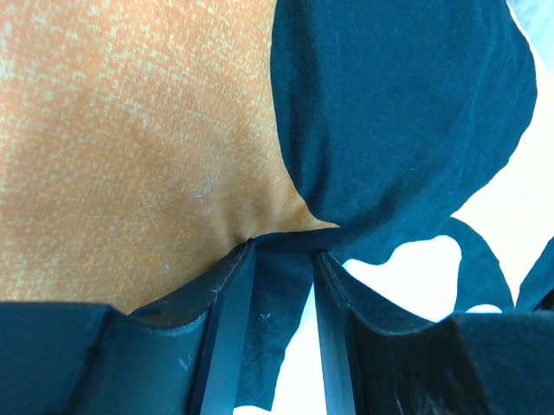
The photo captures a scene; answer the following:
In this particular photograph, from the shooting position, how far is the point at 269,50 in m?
0.10

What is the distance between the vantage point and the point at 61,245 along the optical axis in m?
0.08

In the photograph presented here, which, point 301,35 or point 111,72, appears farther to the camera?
point 301,35

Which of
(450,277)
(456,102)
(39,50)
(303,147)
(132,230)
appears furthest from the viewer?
(450,277)

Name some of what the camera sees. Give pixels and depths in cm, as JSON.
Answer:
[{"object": "black ear cloth", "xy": [407, 121], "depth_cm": 14.1}]

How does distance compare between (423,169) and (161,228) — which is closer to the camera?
(161,228)

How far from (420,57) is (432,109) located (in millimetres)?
24

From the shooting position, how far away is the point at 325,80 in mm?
110

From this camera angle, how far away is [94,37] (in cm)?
6.6

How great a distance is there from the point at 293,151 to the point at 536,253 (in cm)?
23.7

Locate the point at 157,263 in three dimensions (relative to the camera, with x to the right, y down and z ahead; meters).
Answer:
(-0.037, 0.016, 0.100)

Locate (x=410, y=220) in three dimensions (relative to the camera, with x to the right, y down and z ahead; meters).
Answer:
(0.064, 0.005, 0.168)

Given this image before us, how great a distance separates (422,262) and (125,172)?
0.17m

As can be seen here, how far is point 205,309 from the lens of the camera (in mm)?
76

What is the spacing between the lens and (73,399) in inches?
1.21

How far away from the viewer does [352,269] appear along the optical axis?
0.17 m

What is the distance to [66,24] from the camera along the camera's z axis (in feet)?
0.20

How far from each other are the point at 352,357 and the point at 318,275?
5.8 cm
